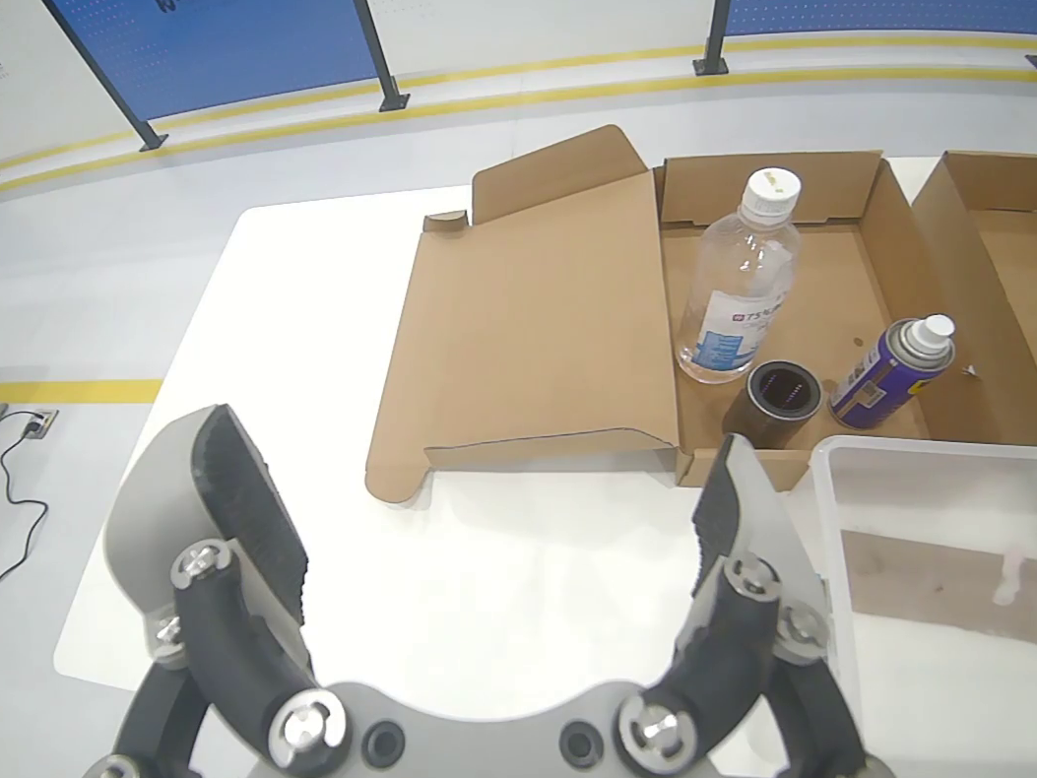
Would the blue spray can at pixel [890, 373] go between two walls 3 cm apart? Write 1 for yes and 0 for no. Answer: 0
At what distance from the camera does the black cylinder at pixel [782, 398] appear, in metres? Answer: 0.34 m
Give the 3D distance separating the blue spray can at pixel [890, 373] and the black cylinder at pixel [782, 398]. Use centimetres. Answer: 7 cm
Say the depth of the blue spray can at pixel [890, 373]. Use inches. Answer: 12 in
